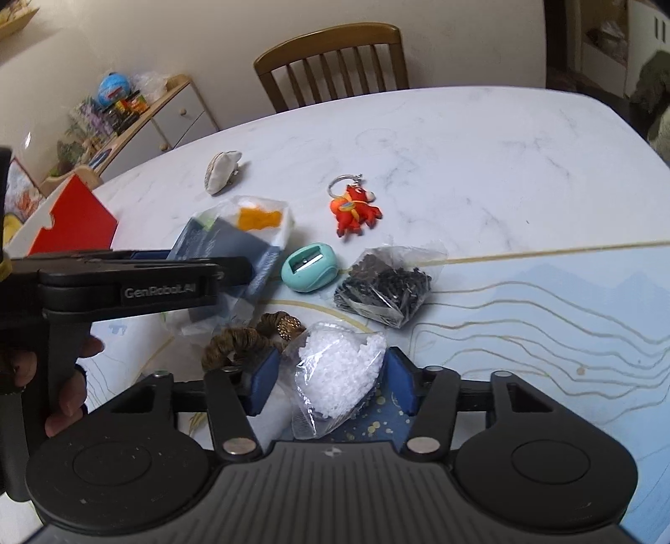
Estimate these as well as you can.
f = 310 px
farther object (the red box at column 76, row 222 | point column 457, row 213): The red box at column 76, row 222.
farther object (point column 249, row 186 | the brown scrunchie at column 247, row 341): Point column 249, row 186.
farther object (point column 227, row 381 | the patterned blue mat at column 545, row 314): The patterned blue mat at column 545, row 314.
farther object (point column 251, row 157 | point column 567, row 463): Point column 251, row 157.
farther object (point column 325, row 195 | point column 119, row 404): Point column 325, row 195.
